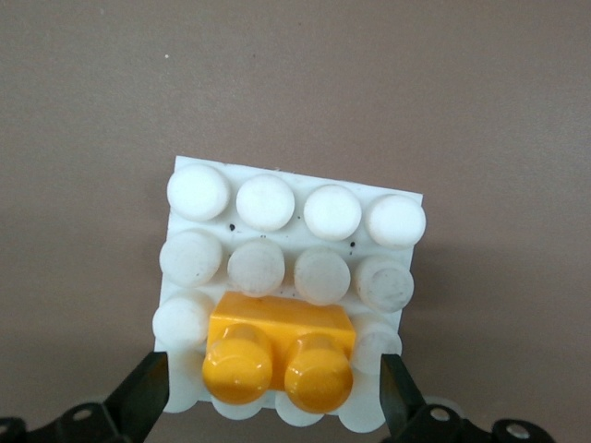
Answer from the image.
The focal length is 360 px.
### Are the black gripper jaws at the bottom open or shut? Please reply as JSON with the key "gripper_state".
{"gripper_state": "open"}

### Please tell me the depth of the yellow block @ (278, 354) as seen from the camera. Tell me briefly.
In this image, the depth of the yellow block @ (278, 354) is roughly 6.0 in.

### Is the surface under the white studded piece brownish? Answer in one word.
Yes

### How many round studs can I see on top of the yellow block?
There are two round studs on the yellow block.

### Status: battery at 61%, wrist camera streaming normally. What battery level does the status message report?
The battery is at 61%.

